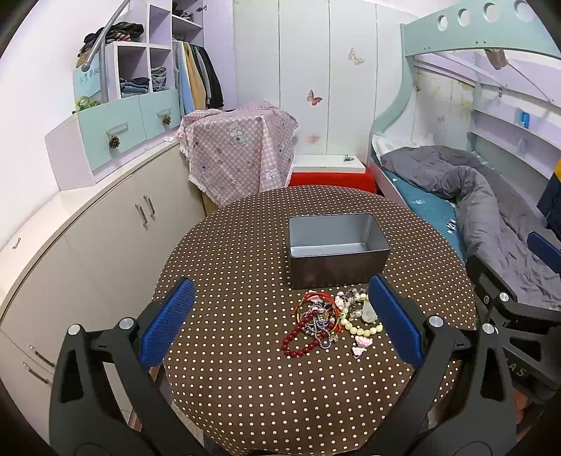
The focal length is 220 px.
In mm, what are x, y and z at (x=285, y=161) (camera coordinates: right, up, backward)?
(26, 391, -1503)

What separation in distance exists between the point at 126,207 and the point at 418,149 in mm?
1862

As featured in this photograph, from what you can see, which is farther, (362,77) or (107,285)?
(362,77)

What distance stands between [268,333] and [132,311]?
73.8cm

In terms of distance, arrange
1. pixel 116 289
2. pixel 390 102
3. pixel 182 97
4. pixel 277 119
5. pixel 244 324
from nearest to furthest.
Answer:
pixel 244 324
pixel 116 289
pixel 182 97
pixel 277 119
pixel 390 102

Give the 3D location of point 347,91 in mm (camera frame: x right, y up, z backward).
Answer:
(530, 1009, -1473)

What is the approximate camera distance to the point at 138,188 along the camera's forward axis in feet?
2.41

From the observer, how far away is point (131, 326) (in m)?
0.06

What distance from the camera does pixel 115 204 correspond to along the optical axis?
60.8 centimetres

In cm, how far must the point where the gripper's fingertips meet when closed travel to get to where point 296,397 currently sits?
16.9

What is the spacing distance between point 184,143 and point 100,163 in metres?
0.51

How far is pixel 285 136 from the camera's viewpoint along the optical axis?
1.44 meters

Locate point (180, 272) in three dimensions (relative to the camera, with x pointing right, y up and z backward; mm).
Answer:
(-176, -97, -340)

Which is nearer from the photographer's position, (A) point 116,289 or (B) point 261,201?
(B) point 261,201

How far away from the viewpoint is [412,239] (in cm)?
38.4

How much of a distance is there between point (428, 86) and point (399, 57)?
369 millimetres

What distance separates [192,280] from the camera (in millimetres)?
326

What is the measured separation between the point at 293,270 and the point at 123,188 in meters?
0.73

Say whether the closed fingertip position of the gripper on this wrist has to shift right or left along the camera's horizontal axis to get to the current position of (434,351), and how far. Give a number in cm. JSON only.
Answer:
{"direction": "right", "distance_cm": 5.0}

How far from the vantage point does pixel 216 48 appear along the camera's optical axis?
49.08 inches

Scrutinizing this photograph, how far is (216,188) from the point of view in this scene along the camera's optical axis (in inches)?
47.74

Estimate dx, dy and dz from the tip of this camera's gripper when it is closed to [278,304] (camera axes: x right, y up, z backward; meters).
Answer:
(-0.004, -0.089, -0.157)

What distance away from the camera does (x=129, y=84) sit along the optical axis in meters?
0.66

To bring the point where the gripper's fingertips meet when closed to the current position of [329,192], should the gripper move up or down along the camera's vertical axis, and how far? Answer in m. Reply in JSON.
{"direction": "up", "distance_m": 0.099}

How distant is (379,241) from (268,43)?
1.72 metres

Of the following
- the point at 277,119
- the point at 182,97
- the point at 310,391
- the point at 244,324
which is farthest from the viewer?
the point at 277,119
